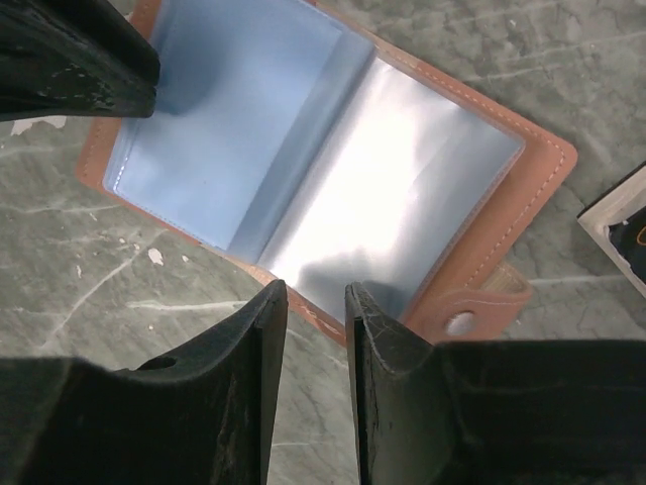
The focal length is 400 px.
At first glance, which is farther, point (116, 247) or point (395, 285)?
point (116, 247)

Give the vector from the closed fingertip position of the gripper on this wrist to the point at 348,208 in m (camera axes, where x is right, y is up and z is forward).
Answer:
(0.010, 0.028, -0.002)

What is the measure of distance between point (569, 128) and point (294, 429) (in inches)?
6.77

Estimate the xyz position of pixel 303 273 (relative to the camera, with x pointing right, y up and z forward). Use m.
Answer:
(-0.011, -0.013, 0.159)

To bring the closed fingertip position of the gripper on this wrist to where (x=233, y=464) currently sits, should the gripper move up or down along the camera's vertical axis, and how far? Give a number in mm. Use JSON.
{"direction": "down", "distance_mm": 24}

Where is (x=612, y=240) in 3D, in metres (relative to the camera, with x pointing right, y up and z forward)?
(0.083, 0.000, 0.116)

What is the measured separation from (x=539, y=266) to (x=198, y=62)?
0.476 ft

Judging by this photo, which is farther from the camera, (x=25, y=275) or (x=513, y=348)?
(x=25, y=275)

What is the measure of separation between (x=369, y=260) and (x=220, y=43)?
0.09 meters

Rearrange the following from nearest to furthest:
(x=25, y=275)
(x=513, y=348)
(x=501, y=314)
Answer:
(x=513, y=348)
(x=501, y=314)
(x=25, y=275)

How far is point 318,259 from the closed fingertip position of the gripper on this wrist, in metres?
0.01

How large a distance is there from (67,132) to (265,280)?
113 millimetres

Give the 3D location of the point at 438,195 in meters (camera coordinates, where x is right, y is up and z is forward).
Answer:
(0.037, 0.015, 0.136)

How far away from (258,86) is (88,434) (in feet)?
0.43

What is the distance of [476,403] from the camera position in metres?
0.03

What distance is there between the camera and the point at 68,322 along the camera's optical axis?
0.21 meters

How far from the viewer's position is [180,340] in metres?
0.19

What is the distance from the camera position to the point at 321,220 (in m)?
0.15

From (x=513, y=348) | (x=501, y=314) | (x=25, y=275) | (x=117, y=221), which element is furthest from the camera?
(x=25, y=275)

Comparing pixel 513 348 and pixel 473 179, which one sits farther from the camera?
pixel 473 179

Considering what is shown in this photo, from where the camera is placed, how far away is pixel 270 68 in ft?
0.46

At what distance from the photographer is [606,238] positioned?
0.389 feet

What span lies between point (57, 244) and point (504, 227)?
20.4cm

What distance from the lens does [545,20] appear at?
127mm

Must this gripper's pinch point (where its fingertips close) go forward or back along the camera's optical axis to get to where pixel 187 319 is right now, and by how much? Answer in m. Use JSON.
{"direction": "forward", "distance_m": 0.038}

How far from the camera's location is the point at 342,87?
0.14 m

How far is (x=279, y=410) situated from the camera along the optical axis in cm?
18.9
